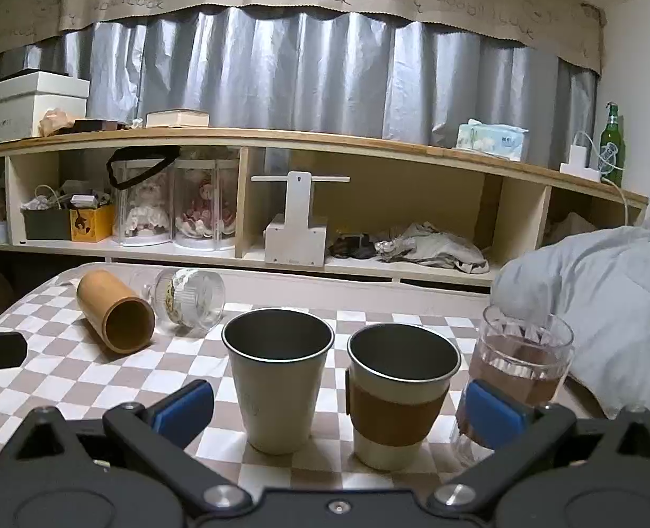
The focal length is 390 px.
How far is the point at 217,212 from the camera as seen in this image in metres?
0.889

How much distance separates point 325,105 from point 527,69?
2.081 feet

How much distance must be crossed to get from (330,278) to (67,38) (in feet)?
3.904

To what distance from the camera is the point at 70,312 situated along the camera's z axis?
477 mm

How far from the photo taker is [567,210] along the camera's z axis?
1.027m

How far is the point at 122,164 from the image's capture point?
849mm

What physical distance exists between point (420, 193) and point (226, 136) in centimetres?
55.1

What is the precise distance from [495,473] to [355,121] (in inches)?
43.21

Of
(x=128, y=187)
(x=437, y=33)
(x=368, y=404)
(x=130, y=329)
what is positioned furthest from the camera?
(x=437, y=33)

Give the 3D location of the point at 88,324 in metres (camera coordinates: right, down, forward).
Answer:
(-0.319, 0.077, 0.456)

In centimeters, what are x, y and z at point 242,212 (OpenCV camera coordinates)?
(-17.6, -11.1, 82.9)

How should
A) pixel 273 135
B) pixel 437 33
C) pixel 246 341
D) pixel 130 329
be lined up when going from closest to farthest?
pixel 246 341 → pixel 130 329 → pixel 273 135 → pixel 437 33

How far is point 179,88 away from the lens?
3.422ft

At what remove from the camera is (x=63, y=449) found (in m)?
0.063

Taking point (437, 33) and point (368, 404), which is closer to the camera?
point (368, 404)

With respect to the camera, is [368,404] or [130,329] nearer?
[368,404]

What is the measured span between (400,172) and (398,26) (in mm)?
450

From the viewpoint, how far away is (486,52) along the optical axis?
1006 mm

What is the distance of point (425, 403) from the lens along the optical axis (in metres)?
0.250

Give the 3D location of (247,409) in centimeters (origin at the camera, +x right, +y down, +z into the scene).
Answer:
(-6.0, 11.0, 28.2)

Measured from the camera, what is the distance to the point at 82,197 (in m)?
0.869

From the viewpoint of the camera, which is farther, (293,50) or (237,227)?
(293,50)

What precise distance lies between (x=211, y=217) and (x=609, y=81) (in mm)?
1279
